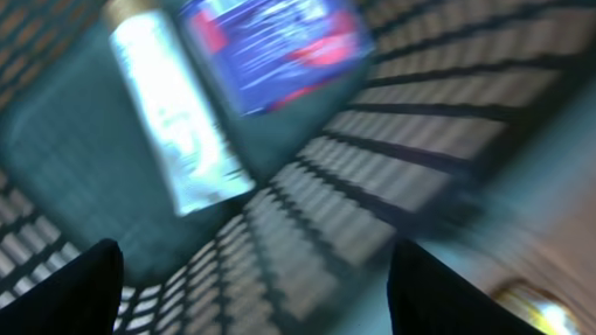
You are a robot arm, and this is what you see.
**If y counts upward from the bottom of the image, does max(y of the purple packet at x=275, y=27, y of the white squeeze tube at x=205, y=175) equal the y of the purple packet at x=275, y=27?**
yes

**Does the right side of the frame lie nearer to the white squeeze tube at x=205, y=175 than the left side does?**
no

